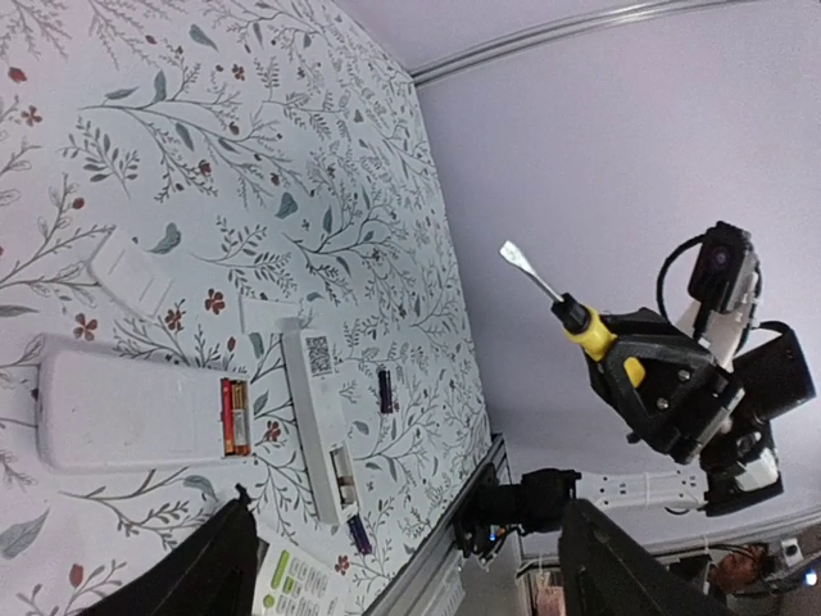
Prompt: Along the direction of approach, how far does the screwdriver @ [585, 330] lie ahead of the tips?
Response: Looks like 11.0 centimetres.

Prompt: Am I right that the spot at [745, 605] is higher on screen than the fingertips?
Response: No.

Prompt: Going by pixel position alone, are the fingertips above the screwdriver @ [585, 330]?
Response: No.

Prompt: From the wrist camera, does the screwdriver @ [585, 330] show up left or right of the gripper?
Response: Right, no doubt.

